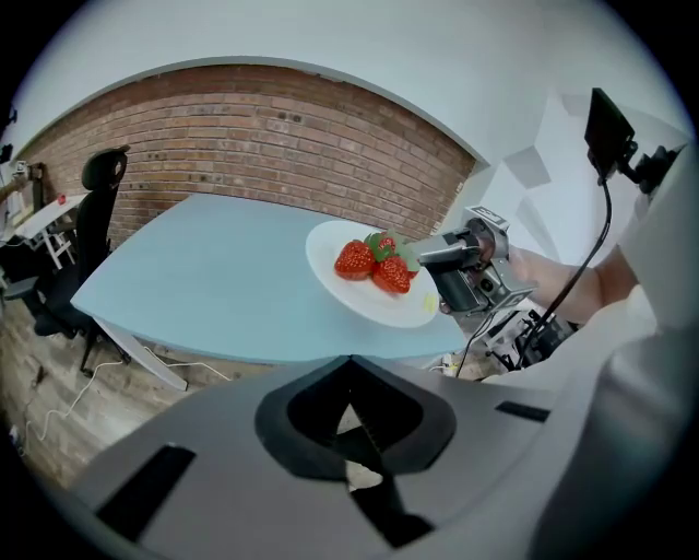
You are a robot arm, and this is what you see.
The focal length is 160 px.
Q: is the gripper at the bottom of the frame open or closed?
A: Looks closed, tips together
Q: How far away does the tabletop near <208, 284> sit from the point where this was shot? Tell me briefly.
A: Close to 323 millimetres.
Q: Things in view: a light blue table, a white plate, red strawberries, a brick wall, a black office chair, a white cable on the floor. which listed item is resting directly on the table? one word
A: Plate
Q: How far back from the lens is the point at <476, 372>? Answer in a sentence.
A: I'd estimate 1248 millimetres.
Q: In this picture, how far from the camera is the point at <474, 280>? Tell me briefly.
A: Somewhere near 185 millimetres.
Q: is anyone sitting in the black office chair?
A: No, the chair is empty.
